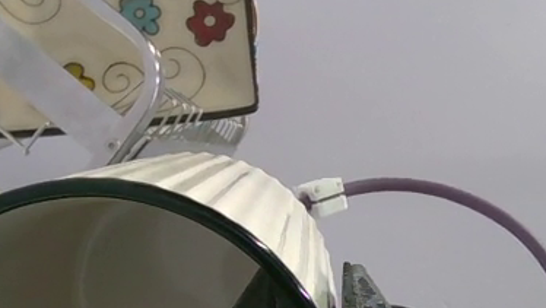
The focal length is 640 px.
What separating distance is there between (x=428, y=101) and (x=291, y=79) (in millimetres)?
170

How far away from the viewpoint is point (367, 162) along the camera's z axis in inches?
30.24

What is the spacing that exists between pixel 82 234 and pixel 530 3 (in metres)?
0.696

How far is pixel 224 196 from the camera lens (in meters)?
0.125

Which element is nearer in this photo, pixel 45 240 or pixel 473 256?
pixel 45 240

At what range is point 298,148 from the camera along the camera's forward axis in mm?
790

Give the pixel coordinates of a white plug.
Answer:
[321, 194]

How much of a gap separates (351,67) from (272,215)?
66.1cm

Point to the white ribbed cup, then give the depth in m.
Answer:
[212, 200], 0.119 m

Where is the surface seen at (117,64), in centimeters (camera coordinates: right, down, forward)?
(-12.0, -6.9, 51.4)

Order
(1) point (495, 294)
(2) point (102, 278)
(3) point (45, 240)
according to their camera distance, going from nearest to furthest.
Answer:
(3) point (45, 240)
(2) point (102, 278)
(1) point (495, 294)

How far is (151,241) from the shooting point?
0.177 metres

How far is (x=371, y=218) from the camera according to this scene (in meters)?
0.778

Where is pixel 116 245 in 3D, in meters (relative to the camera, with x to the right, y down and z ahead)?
(-0.041, 0.025, 0.171)

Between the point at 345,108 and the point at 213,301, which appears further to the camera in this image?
the point at 345,108

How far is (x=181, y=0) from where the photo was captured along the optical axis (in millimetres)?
521

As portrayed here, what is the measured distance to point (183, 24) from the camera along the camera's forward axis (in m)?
0.521

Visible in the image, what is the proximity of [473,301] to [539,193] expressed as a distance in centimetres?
15.2

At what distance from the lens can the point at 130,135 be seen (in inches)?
14.94
